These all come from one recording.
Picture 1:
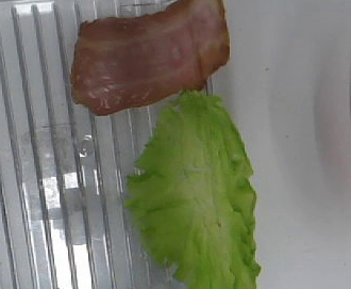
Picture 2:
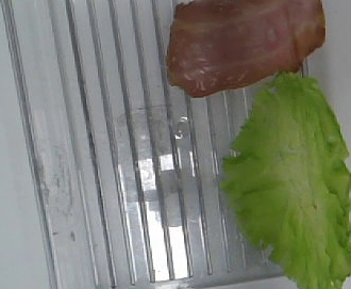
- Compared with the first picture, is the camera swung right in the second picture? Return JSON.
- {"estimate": "no"}
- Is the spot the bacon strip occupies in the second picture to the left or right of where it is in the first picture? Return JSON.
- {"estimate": "right"}
